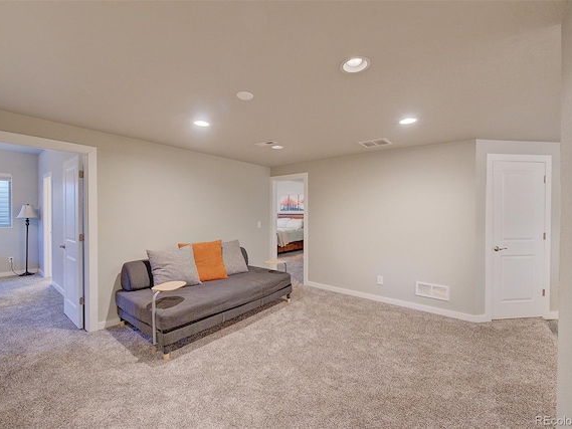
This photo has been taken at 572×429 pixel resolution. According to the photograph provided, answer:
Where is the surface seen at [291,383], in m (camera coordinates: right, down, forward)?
(0.03, 1.32, 2.02)

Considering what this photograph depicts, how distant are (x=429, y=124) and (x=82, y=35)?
2.90 meters

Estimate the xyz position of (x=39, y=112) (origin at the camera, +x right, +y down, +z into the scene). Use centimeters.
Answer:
(-227, -94, 230)

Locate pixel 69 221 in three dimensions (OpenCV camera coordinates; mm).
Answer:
(-2665, 87, 3081)

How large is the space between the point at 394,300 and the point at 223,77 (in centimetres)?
360

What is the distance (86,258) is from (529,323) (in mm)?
5250

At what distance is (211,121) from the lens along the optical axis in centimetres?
258

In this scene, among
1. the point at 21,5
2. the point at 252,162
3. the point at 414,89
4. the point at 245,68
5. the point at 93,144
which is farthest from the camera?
the point at 252,162

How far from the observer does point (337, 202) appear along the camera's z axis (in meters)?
4.36

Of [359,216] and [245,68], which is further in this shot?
[359,216]

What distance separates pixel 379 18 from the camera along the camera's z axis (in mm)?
1234

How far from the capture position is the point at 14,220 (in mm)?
5156

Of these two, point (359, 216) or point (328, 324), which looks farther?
point (359, 216)

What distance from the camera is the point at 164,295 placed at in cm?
279

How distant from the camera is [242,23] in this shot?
125 centimetres

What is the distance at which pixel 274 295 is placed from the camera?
3528mm

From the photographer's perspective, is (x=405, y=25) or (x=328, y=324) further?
(x=328, y=324)

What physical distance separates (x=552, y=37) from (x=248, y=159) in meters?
3.71

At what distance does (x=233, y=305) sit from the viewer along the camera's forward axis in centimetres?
293

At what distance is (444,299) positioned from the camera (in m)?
3.43

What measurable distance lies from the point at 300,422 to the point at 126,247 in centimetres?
272

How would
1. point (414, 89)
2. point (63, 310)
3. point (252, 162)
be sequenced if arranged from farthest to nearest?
point (252, 162) > point (63, 310) > point (414, 89)

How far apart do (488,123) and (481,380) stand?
2.38 meters
